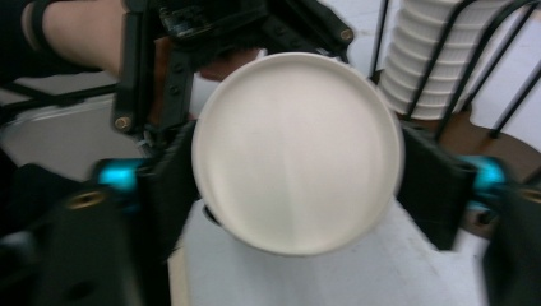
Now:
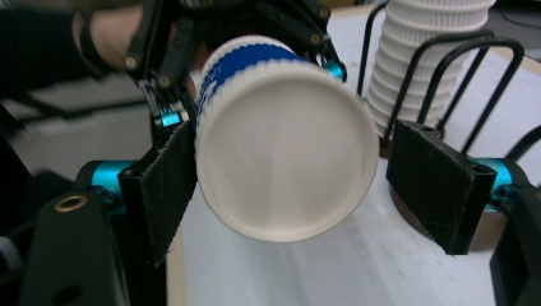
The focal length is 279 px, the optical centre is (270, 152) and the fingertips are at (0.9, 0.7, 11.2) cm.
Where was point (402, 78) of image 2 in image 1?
[431, 44]
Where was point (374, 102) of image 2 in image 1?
[394, 75]
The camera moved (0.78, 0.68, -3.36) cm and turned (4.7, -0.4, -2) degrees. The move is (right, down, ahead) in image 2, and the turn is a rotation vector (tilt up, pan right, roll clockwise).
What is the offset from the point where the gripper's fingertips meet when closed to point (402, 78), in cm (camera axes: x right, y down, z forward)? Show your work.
Same point in image 1: (431, 44)
Lens distortion: small
Without the rotation = (431, 44) rotated by (-4.7, 0.4, 2) degrees = (432, 75)
Disparity in x = 432 - 402 = 30 px
Pixels from centre = 432 - 270 = 162 px
Depth = (focal length * move right - pixels from centre * move ahead) / disparity = (279 * 0.78 - 162 * (-3.36)) / 30 = (217.62 - (-544.32)) / 30 = 761.94 / 30 = 25.4 cm
Right of the camera = (x - centre x) * depth / focal length = (402 - 270) * 25.4 / 279 = 12.0 cm
Down from the camera = (y - centre y) * depth / focal length = (78 - 152) * 25.4 / 279 = -6.7 cm
From the fingertips = (right, down, depth) - fingertips = (12.0, -6.7, 25.4) - (0.9, 0.7, 11.2) = (11.1, -7.4, 14.2) cm
Between the fingers? no
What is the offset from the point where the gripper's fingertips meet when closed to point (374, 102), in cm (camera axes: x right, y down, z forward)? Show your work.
Same point in image 1: (394, 75)
Lens distortion: small
Without the rotation = (394, 75) rotated by (-4.7, 0.4, 2) degrees = (396, 103)
Disparity in x = 396 - 374 = 22 px
Pixels from centre = 396 - 270 = 126 px
Depth = (focal length * move right - pixels from centre * move ahead) / disparity = (279 * 0.78 - 126 * (-3.36)) / 22 = (217.62 - (-423.36)) / 22 = 640.98 / 22 = 29.1 cm
Right of the camera = (x - centre x) * depth / focal length = (374 - 270) * 29.1 / 279 = 10.8 cm
Down from the camera = (y - centre y) * depth / focal length = (102 - 152) * 29.1 / 279 = -5.2 cm
From the fingertips = (right, down, depth) - fingertips = (10.8, -5.2, 29.1) - (0.9, 0.7, 11.2) = (9.9, -5.9, 17.9) cm
Between the fingers? no
